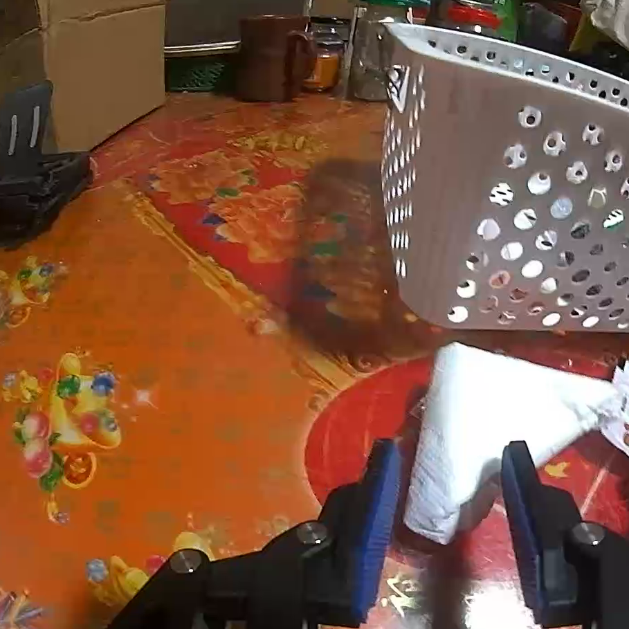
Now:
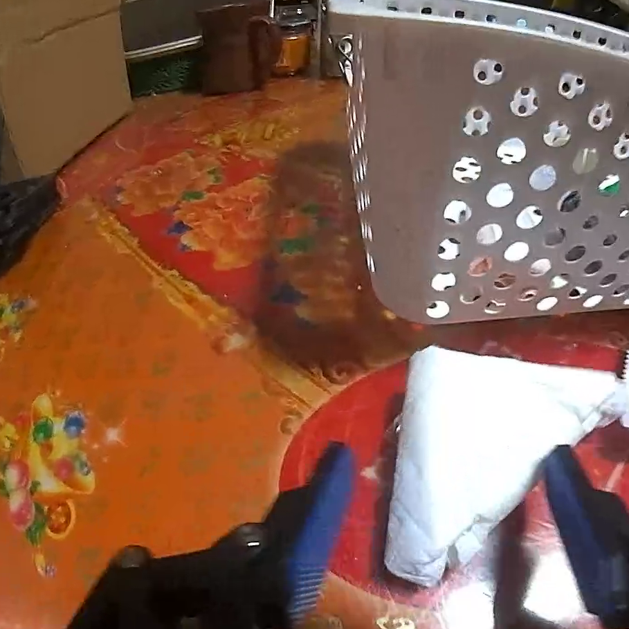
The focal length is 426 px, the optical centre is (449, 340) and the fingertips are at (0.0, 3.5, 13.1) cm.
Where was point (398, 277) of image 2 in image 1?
[429, 282]
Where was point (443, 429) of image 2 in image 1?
[465, 410]
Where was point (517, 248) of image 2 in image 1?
[533, 266]
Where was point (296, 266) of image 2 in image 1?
[326, 267]
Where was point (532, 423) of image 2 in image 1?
[538, 412]
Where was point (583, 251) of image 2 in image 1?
[587, 275]
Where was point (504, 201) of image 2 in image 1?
[527, 225]
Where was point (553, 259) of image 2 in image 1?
[561, 279]
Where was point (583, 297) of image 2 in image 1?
[583, 317]
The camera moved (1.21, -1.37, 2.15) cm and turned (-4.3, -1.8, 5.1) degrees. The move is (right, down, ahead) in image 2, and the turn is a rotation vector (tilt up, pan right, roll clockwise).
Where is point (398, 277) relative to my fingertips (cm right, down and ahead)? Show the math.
Same point in image 1: (429, 282)
Lens distortion: small
Corrected for the turn = (429, 282) rotated by (4.3, 1.8, -5.1) degrees = (436, 251)
Shift in x = 436 - 398 = 38 px
Pixels from centre = 436 - 449 = -13 px
Depth = (focal length × move right - pixels from centre × move ahead) / shift = (426 × 1.21 - (-13) × 2.15) / 38 = (515.46 - (-27.95)) / 38 = 543.41 / 38 = 14.3 cm
Right of the camera = (x - centre x) × depth / focal length = (398 - 449) × 14.3 / 426 = -1.7 cm
Down from the camera = (y - centre y) × depth / focal length = (277 - 340) × 14.3 / 426 = -2.1 cm
Offset = (right, down, depth) - fingertips = (-1.7, -2.1, 14.3) - (0.0, 3.5, 13.1) = (-1.7, -5.6, 1.2) cm
Is that point where the fingertips would close? no
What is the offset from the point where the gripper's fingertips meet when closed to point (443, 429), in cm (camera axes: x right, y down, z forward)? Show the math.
Same point in image 1: (465, 410)
Lens distortion: small
Corrected for the turn = (465, 410) rotated by (4.3, 1.8, -5.1) degrees = (483, 375)
Shift in y = 375 - 429 = -54 px
Pixels from centre = 375 - 340 = 35 px
Depth = (focal length × move down - pixels from centre × move ahead) / shift = (426 × (-1.37) - 35 × 2.15) / (-54) = (-583.62 - 75.25) / (-54) = -658.87 / (-54) = 12.2 cm
Right of the camera = (x - centre x) × depth / focal length = (443 - 449) × 12.2 / 426 = -0.2 cm
Down from the camera = (y - centre y) × depth / focal length = (429 - 340) × 12.2 / 426 = 2.5 cm
Offset = (right, down, depth) - fingertips = (-0.2, 2.5, 12.2) - (0.0, 3.5, 13.1) = (-0.2, -1.0, -0.9) cm
Is that point where the fingertips would close? maybe
